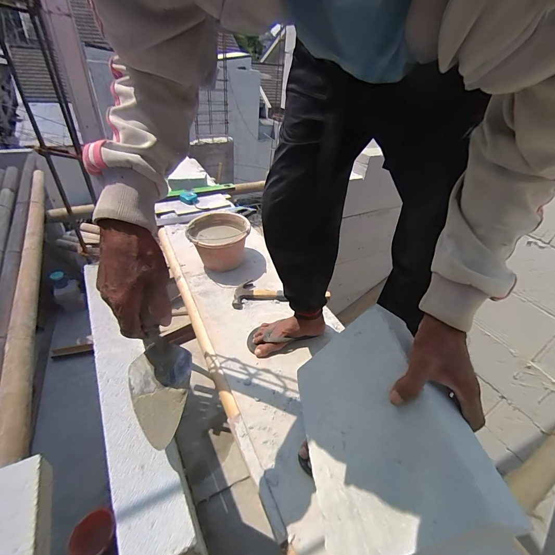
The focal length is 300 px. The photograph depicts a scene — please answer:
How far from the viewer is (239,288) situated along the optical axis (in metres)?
1.076

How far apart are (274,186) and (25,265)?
1.137 metres

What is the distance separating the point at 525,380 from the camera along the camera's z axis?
1.127 m

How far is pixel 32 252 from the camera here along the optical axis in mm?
1219

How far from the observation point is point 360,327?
1.557 feet

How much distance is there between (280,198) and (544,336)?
1.089m

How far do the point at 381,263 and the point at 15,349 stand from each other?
1.263 metres

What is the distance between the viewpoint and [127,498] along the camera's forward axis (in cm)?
34.7

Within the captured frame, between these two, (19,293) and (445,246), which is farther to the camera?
(19,293)

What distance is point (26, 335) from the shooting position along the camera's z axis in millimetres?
852

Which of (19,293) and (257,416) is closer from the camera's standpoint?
(257,416)

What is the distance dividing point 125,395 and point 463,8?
1.791 feet

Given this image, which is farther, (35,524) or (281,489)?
(281,489)

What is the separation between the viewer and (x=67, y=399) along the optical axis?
6.943 feet

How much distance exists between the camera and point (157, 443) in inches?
13.89

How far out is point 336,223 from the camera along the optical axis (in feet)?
2.376

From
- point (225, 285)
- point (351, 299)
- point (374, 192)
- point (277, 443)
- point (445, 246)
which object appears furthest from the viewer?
point (351, 299)

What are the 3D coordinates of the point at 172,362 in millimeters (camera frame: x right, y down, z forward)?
(-140, 113, 392)

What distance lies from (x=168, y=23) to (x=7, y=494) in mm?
731

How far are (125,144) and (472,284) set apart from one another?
1.365 ft

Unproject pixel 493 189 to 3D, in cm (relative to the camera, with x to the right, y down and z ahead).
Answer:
(23.8, -9.7, 32.5)

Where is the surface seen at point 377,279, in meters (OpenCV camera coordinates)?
(0.455, 0.011, 1.343)

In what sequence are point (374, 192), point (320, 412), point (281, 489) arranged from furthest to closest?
point (374, 192)
point (281, 489)
point (320, 412)
